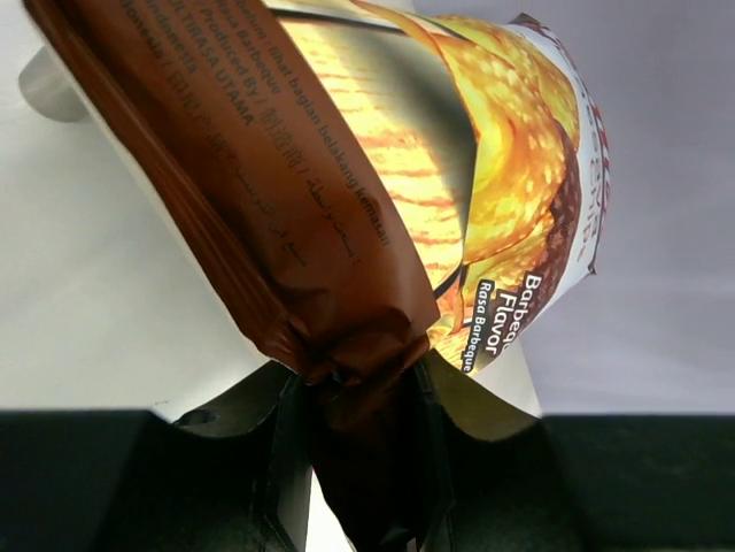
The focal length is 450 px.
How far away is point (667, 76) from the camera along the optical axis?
29.8 cm

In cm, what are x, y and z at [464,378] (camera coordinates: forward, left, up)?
(9.9, -2.1, -2.2)

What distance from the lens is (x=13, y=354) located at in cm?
15.9

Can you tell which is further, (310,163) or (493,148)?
(493,148)

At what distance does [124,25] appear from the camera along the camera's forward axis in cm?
7.8

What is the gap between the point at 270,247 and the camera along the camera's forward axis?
0.088 m

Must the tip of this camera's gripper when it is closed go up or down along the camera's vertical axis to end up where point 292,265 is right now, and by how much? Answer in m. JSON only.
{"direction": "up", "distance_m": 0.022}

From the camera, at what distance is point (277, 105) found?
84 millimetres

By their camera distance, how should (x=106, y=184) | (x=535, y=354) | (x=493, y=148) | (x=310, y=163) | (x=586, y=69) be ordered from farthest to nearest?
(x=535, y=354), (x=586, y=69), (x=106, y=184), (x=493, y=148), (x=310, y=163)

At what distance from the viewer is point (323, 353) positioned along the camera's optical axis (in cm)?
9.5

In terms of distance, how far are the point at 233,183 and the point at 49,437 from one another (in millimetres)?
60

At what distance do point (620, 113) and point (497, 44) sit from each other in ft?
0.839

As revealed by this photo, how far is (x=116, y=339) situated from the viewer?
0.614 ft

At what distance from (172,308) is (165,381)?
3.3 cm

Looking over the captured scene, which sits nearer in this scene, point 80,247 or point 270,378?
point 270,378

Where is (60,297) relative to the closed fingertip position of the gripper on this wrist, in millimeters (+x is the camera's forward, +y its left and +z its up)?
(23, 118, 13)

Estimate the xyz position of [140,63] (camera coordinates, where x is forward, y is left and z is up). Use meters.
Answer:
(0.079, 0.041, 0.039)

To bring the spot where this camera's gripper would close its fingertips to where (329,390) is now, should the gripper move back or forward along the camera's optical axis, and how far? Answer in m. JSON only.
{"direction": "back", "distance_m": 0.050}

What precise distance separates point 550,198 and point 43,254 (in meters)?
0.185

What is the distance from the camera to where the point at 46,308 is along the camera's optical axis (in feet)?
0.551

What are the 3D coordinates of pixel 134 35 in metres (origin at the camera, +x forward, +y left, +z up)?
(0.078, 0.041, 0.043)

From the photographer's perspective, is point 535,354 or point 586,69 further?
point 535,354

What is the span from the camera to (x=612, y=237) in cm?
37.4

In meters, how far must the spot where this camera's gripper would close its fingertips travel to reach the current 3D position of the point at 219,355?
0.108

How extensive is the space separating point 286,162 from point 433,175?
38mm

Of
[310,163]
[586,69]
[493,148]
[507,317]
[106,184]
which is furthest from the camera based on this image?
[586,69]
